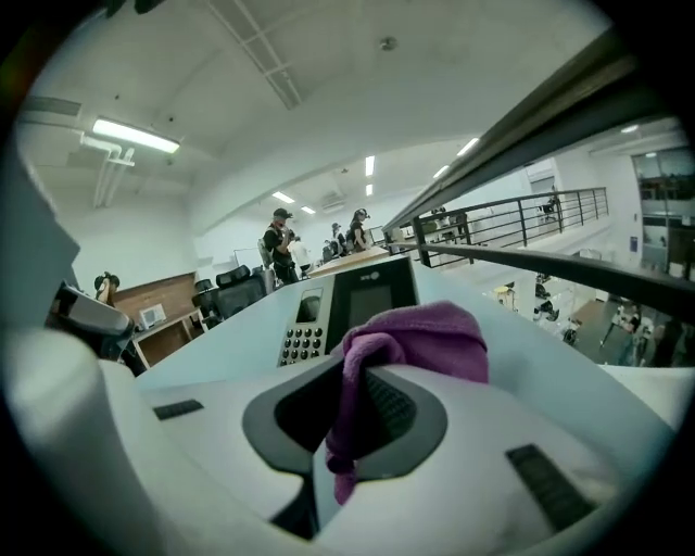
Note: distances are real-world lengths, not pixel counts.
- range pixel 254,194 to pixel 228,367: 2.87 m
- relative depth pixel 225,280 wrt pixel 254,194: -0.94 m
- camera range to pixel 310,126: 1.94 m
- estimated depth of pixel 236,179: 2.28 m
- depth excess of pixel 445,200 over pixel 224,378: 0.24 m
